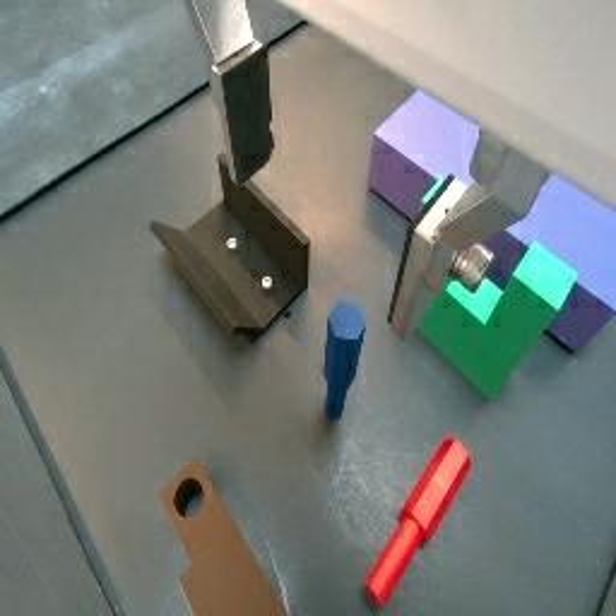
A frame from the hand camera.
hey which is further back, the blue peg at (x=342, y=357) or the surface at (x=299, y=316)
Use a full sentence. Depth comparison of the blue peg at (x=342, y=357) and the surface at (x=299, y=316): the farther is the surface at (x=299, y=316).
